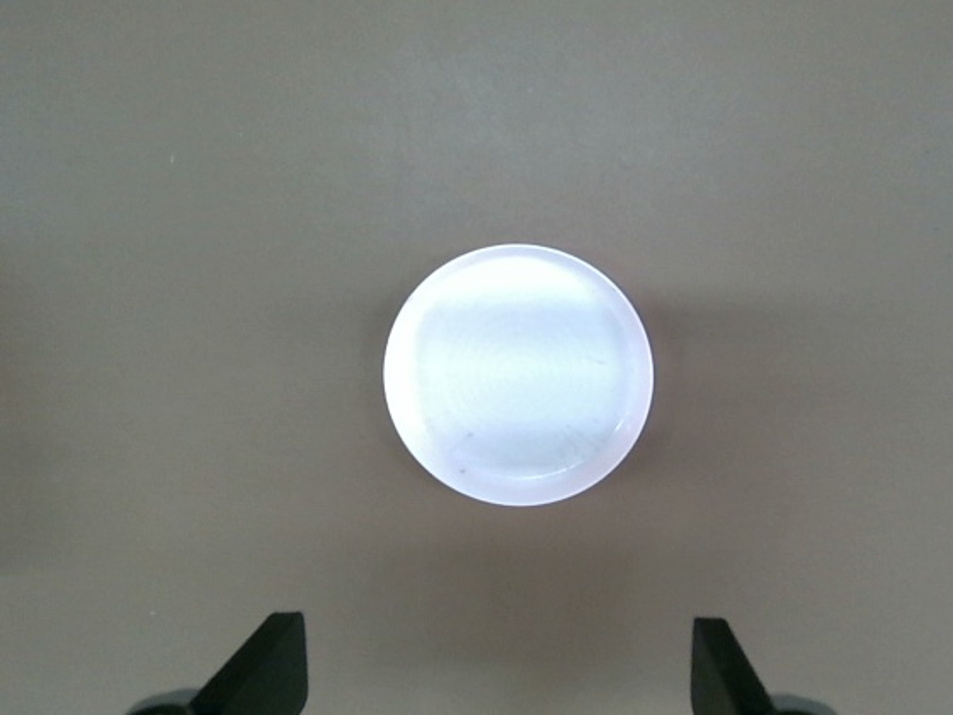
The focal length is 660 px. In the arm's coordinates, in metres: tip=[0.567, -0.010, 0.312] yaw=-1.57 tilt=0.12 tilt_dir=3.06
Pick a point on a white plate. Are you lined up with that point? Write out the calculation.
White plate: at (519, 370)
Going straight down, the gripper lands at: (533, 375)
Offset right in the picture ≈ -0.010 m
Offset up in the picture ≈ 0.003 m
Picture right, in the arm's axes = (cos(yaw), sin(yaw)) = (cos(-1.57), sin(-1.57)) = (0.001, -1.000)
Picture up, in the arm's axes = (-sin(yaw), cos(yaw)) = (1.000, 0.001)
Move = offset right * picture right + offset up * picture up = -0.010 * (0.001, -1.000) + 0.003 * (1.000, 0.001) = (0.003, 0.010) m
Target = tip + move = (0.567, -0.010) + (0.003, 0.010) = (0.570, 0.000) m
Distance to move = sqrt(0.003^2 + 0.010^2) = 0.010 m
Lined up (within 0.02 m)? 0.010 < 0.02, so yes
